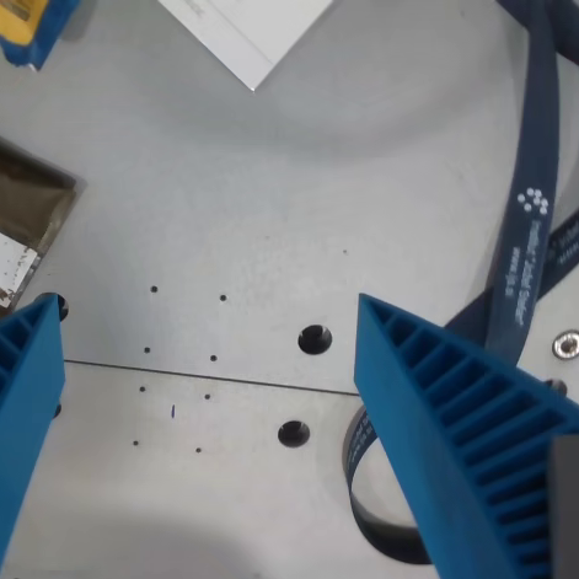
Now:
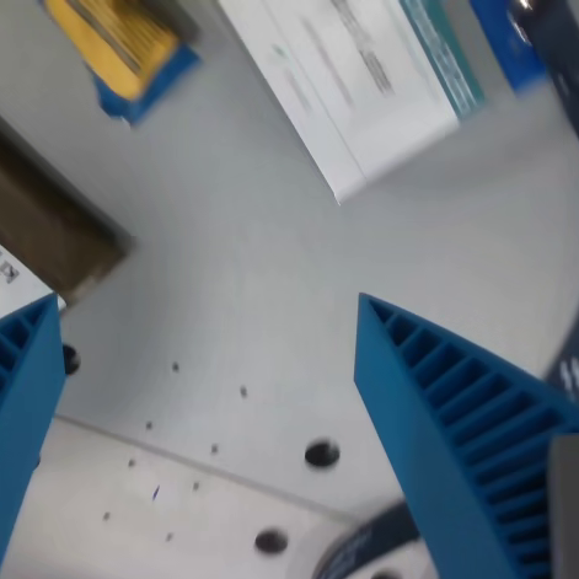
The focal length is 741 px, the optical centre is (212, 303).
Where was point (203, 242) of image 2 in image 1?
[143, 165]
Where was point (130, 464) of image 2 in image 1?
[141, 389]
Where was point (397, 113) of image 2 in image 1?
out of view
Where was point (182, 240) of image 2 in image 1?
[124, 168]
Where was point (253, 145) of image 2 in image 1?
[160, 61]
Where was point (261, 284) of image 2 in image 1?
[208, 191]
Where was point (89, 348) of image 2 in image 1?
[72, 291]
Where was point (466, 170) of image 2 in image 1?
[365, 30]
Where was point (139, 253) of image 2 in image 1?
[89, 191]
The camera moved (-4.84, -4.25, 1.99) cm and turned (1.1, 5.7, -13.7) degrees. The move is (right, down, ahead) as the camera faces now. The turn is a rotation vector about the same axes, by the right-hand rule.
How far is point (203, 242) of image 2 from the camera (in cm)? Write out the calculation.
In image 1: (143, 165)
Lens distortion: small
Corrected for the turn = (143, 165) rotated by (-1.1, -5.7, 13.7) degrees = (102, 157)
Disparity in x = 102 − 203 = -101 px
Pixels from centre = 102 − 212 = -110 px
Depth = (focal length × move right − pixels from centre × move ahead) / disparity = (741 × (-4.84) − (-110) × 1.99) / (-101) = (-3586.44 − (-218.9)) / (-101) = -3367.54 / (-101) = 33.3 cm
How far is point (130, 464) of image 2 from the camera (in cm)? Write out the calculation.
In image 1: (141, 389)
Lens distortion: small
Corrected for the turn = (141, 389) rotated by (-1.1, -5.7, 13.7) degrees = (46, 376)
Disparity in y = 376 − 464 = -88 px
Pixels from centre = 376 − 303 = 73 px
Depth = (focal length × move down − pixels from centre × move ahead) / disparity = (741 × (-4.25) − 73 × 1.99) / (-88) = (-3149.25 − 145.27) / (-88) = -3294.52 / (-88) = 37.4 cm
